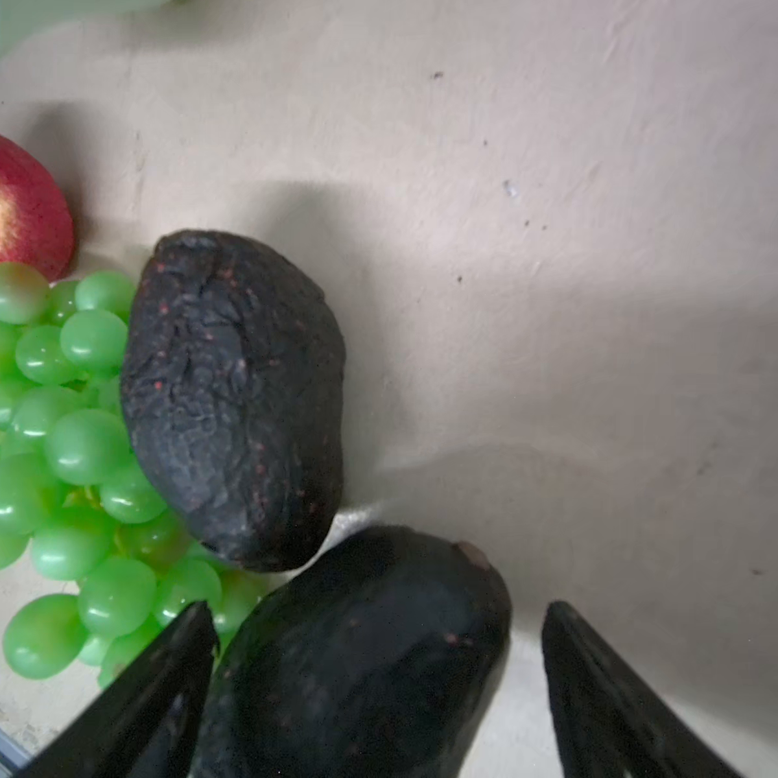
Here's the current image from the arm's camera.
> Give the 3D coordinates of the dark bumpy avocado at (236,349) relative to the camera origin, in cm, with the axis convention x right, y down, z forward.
(-3.1, -0.7, 9.6)
